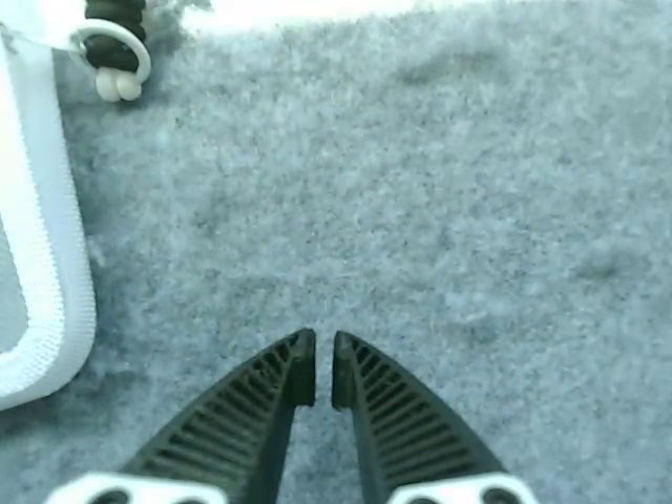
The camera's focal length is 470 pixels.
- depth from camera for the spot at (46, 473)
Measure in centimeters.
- 13.7 centimeters
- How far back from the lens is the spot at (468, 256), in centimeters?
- 14.2 centimeters
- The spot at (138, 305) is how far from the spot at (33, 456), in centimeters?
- 5.3 centimeters
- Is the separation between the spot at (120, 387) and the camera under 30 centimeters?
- Yep
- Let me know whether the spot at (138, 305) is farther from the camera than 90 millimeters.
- Yep
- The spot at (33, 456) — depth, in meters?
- 0.138 meters
